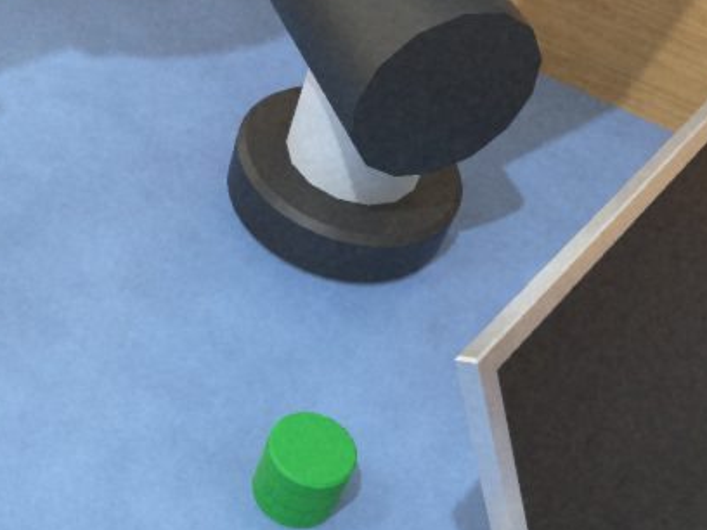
The distance from the camera to the spot at x=70, y=430 is 497 mm.
The depth of the spot at x=321, y=400 is 548 mm.
Between the cylinder at x=304, y=470 and the spot at x=498, y=300, the one that comes first in depth is the cylinder at x=304, y=470.
The camera sees the spot at x=397, y=212 at a depth of 603 mm.
